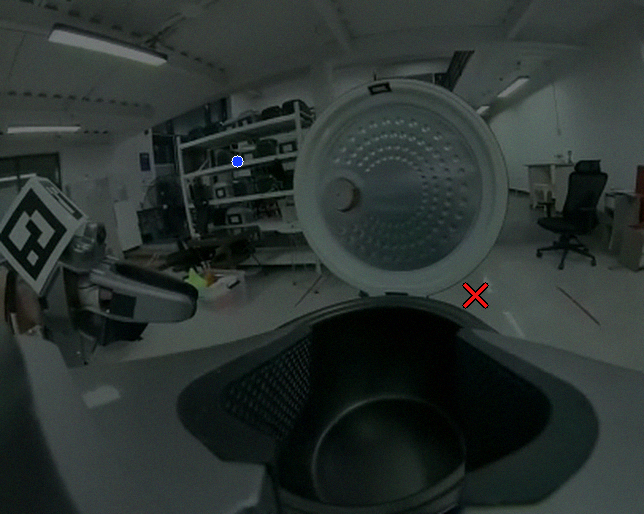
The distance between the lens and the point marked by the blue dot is 10.3 ft.
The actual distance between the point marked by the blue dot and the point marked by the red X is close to 10.7 ft.
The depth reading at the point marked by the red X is 5.8 ft.
